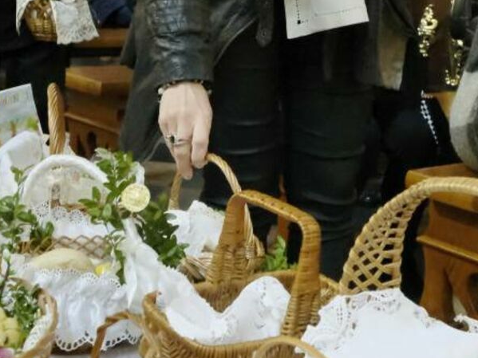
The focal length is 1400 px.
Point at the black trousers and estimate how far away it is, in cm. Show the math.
Pixel: (290, 132)
Edge pixels: (250, 29), (337, 277)
Span in the image = √((337 − 250)² + (277 − 29)²) = 263 px
Real span ≈ 40.1 cm
Depth = focal length × real span ÷ span in the image = 1400 × 40.1 ÷ 263 = 213.5 cm
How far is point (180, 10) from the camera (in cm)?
191.6
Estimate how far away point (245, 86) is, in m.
2.080
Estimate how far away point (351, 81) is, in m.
2.151
